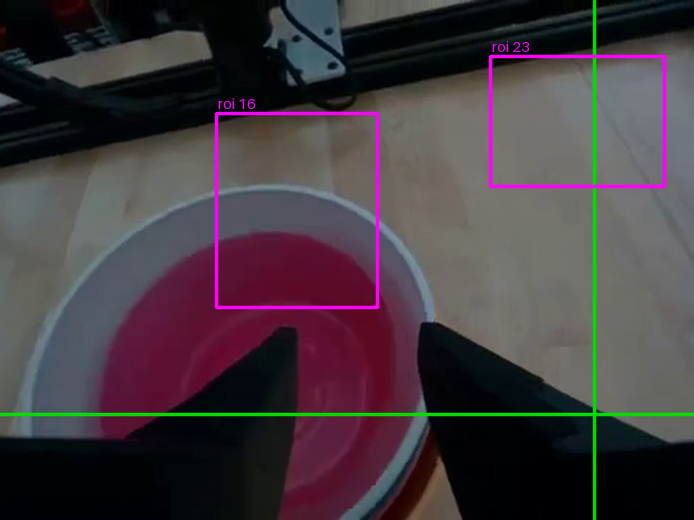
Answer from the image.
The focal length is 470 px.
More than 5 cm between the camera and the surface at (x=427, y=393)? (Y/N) Y
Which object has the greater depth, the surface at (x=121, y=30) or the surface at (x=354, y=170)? the surface at (x=121, y=30)
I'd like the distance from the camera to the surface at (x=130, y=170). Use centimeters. 33.5 cm
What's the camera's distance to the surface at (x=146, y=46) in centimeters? 40.1 cm
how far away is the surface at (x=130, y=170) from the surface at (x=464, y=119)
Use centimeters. 23.9 cm
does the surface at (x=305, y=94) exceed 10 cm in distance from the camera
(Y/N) Y
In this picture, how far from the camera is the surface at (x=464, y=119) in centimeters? 31.2 cm
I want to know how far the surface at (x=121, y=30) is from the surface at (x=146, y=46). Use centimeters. 2.3 cm
